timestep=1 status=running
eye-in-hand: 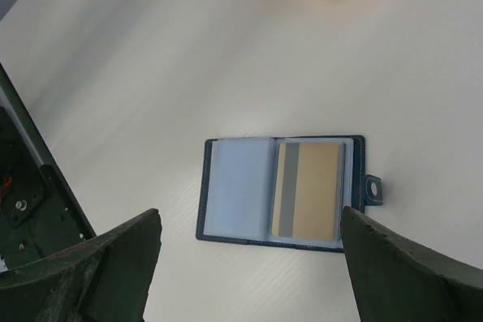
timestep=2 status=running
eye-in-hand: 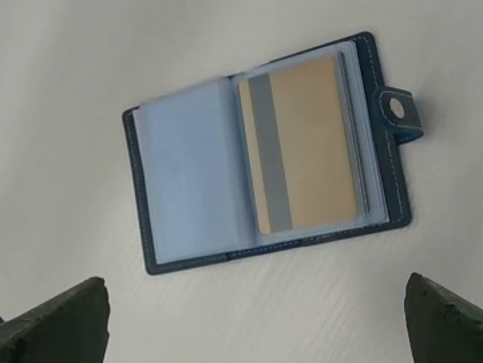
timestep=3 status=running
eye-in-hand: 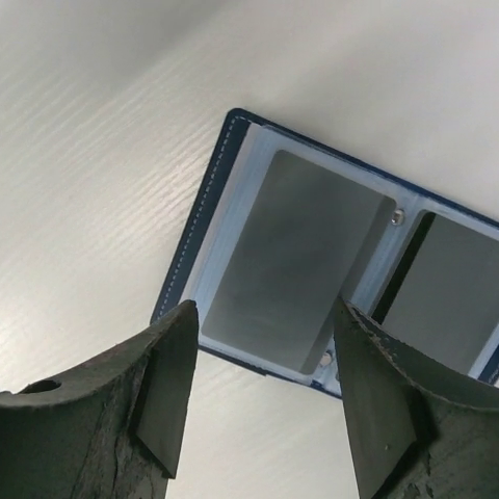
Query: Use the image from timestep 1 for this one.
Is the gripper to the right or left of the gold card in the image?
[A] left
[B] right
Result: A
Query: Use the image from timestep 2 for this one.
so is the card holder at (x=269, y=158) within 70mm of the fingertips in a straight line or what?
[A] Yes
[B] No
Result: B
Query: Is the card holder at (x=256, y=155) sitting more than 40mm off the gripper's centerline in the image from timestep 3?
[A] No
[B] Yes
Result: A
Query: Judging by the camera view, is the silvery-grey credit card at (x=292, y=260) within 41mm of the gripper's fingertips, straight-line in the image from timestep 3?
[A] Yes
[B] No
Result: A
